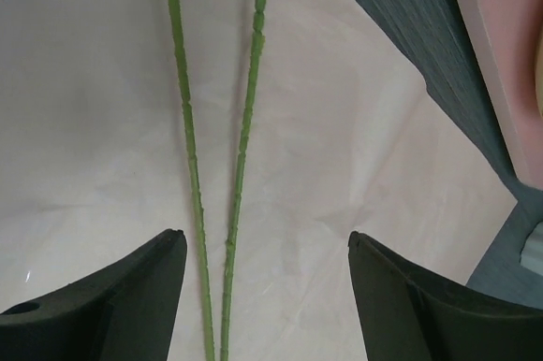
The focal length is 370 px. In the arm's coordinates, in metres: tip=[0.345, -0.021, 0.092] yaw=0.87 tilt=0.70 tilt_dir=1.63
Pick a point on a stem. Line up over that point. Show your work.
Stem: at (257, 43)
Where the gripper would land: (194, 176)
Gap right in the image ≈ 0.041 m
Gap up in the image ≈ 0.070 m
Image right, in the arm's axes = (cos(yaw), sin(yaw)) = (cos(0.87), sin(0.87)) = (0.645, 0.764)
Image up, in the arm's axes = (-sin(yaw), cos(yaw)) = (-0.764, 0.645)
Move = gap right × image right + gap up × image up = 0.041 × (0.645, 0.764) + 0.070 × (-0.764, 0.645) = (-0.027, 0.076) m
New position = tip + move = (0.345, -0.021) + (-0.027, 0.076) = (0.318, 0.055) m
Length of the move = √((-0.027)² + 0.076²) = 0.081 m
Lined up before the move (within 0.02 m)? 0.081 ≥ 0.02, so no
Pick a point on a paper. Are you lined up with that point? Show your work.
Paper: at (80, 172)
Where the gripper would land: (194, 176)
Gap right in the image ≈ -0.057 m
Gap up in the image ≈ 0.013 m
Image right, in the arm's axes = (cos(yaw), sin(yaw)) = (cos(0.87), sin(0.87)) = (0.645, 0.764)
Image up, in the arm's axes = (-sin(yaw), cos(yaw)) = (-0.764, 0.645)
Move = gap right × image right + gap up × image up = -0.057 × (0.645, 0.764) + 0.013 × (-0.764, 0.645) = (-0.047, -0.035) m
New position = tip + move = (0.345, -0.021) + (-0.047, -0.035) = (0.298, -0.056) m
Length of the move = √((-0.047)² + (-0.035)²) = 0.059 m
Lined up (within 0.02 m)? 0.059 ≥ 0.02, so no
